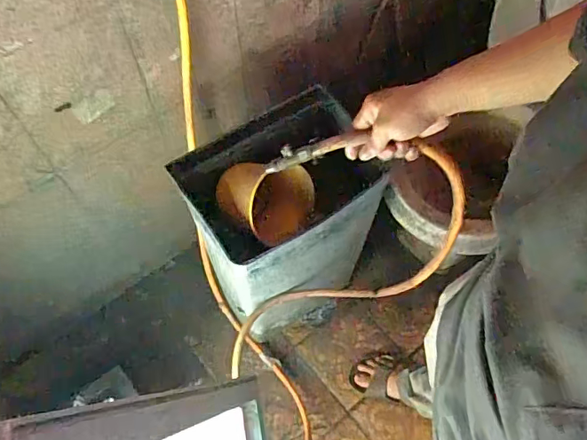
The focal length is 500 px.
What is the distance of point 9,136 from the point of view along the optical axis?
29.37 inches

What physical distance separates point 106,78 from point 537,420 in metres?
0.752

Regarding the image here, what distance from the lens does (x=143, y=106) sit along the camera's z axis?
0.874 m

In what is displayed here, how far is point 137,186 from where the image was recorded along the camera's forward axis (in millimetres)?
1030

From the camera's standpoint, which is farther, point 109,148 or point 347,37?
point 347,37

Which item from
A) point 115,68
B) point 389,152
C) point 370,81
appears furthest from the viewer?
point 370,81

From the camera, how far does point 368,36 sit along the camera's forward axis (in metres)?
1.113

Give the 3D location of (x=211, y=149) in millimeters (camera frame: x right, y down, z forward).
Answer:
(-140, -121, 852)

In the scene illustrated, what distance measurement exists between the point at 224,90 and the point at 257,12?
0.169 metres

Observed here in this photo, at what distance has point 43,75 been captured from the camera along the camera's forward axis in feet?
2.333

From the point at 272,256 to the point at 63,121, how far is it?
0.397 meters

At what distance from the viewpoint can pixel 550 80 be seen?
0.448 metres

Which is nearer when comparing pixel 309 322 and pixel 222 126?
pixel 222 126

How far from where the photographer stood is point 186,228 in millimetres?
1216

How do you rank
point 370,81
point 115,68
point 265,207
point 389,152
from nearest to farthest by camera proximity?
point 389,152
point 115,68
point 265,207
point 370,81

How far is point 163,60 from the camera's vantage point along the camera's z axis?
0.840 metres

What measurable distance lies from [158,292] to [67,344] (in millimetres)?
238

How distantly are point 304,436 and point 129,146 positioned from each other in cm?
72.9

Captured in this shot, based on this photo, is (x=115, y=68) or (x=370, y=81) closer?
(x=115, y=68)

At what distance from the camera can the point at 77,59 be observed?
73.4 centimetres

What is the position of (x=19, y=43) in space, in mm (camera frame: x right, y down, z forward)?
(-362, -233, 653)

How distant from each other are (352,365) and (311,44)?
0.744 m

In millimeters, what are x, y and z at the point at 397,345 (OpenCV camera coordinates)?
(252, 306, 1219)
